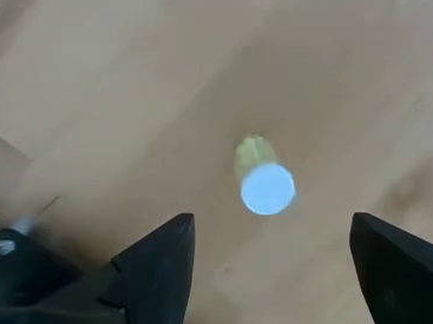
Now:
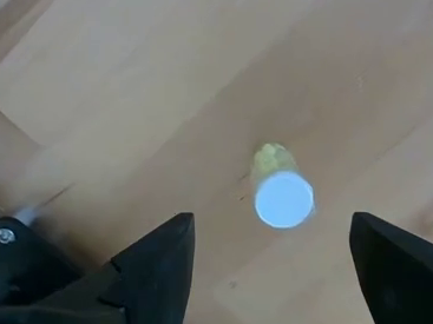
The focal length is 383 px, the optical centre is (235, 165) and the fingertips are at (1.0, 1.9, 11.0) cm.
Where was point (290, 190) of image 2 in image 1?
[273, 180]
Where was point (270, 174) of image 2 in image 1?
[253, 167]
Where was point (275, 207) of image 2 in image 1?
[260, 196]
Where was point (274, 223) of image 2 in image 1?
[261, 211]
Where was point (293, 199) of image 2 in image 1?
[276, 188]
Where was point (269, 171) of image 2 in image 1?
[252, 163]
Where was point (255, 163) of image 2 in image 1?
[238, 156]
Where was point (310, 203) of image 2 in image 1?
[292, 190]
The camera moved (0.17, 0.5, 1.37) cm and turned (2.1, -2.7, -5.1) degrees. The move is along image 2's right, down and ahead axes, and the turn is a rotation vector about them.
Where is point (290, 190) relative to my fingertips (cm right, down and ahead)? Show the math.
Same point in image 1: (273, 180)
Lens distortion: small
Corrected for the turn = (273, 180) rotated by (-2.1, 2.7, 5.1) degrees = (289, 198)
Parallax in y = 198 - 190 = 8 px, too small to triangulate
Depth ≈ 17.7 cm
Right of the camera = (x - centre x) × depth / focal length = (290 - 235) × 17.7 / 383 = 2.5 cm
Down from the camera = (y - centre y) × depth / focal length = (190 - 165) × 17.7 / 383 = 1.2 cm
Offset = (right, down, depth) - fingertips = (2.5, 1.2, 17.7) - (1.0, 1.9, 11.0) = (1.5, -0.7, 6.7) cm
Between the fingers? no
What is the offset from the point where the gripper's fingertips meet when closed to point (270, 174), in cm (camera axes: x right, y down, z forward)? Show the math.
Same point in image 1: (253, 167)
Lens distortion: small
Corrected for the turn = (253, 167) rotated by (-2.1, 2.7, 5.1) degrees = (270, 183)
Parallax in y = 183 - 174 = 9 px, too small to triangulate
Depth ≈ 17.9 cm
Right of the camera = (x - centre x) × depth / focal length = (270 - 235) × 17.9 / 383 = 1.6 cm
Down from the camera = (y - centre y) × depth / focal length = (174 - 165) × 17.9 / 383 = 0.4 cm
Offset = (right, down, depth) - fingertips = (1.6, 0.4, 17.9) - (1.0, 1.9, 11.0) = (0.6, -1.5, 6.9) cm
Between the fingers? no
